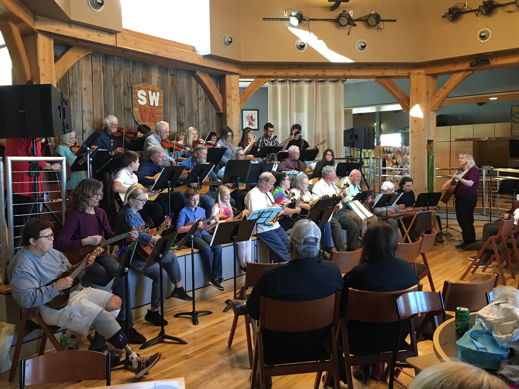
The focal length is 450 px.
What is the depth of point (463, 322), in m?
2.258
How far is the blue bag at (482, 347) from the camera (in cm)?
184.7
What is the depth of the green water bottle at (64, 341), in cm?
357.6
